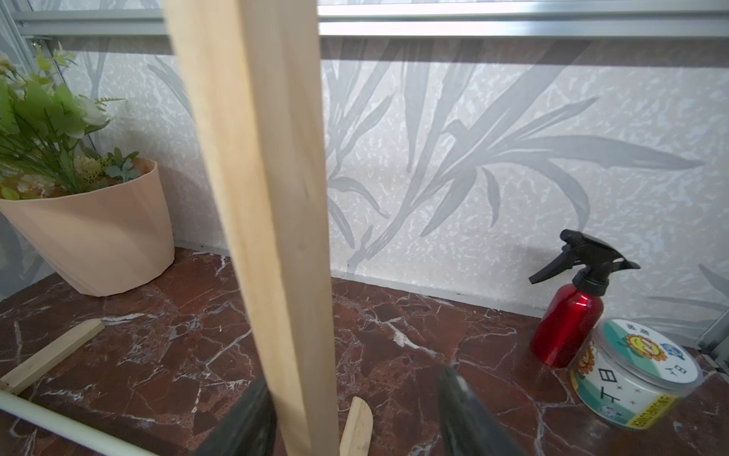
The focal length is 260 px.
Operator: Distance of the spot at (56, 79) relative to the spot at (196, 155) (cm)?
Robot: 28.7 centimetres
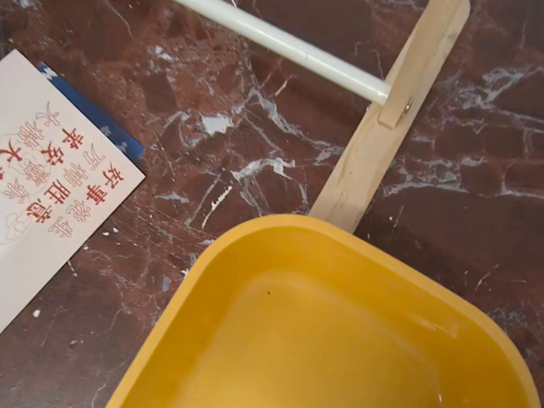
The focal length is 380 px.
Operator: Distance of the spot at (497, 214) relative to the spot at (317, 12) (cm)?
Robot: 18.8 centimetres
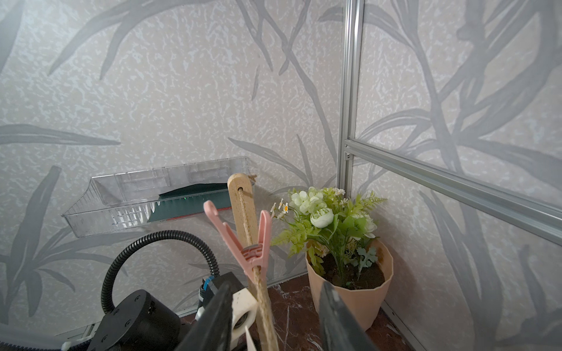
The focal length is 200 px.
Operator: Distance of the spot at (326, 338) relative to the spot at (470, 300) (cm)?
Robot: 45.4 centimetres
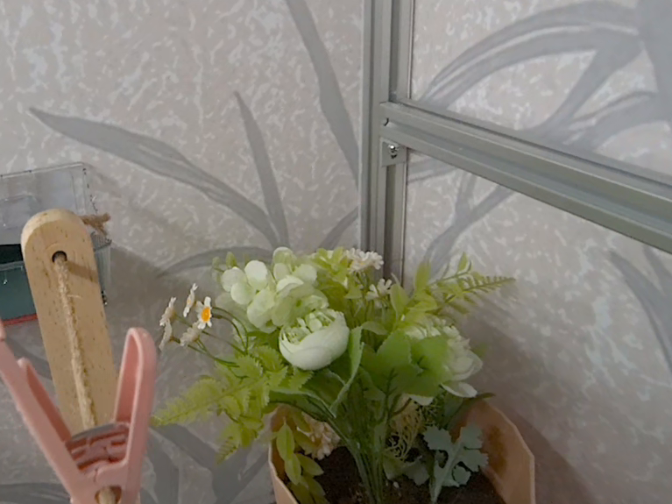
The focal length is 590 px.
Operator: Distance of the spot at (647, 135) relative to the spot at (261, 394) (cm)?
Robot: 28.3 centimetres
